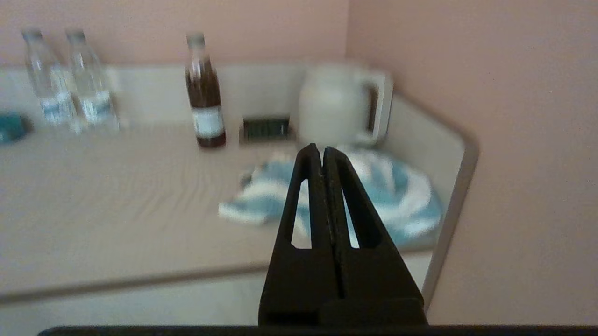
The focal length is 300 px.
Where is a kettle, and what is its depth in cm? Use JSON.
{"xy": [337, 99], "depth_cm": 53.1}
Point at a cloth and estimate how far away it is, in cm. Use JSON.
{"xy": [260, 194], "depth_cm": 45.5}
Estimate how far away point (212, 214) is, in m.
0.47
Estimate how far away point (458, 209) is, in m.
0.39
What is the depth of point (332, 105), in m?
0.54
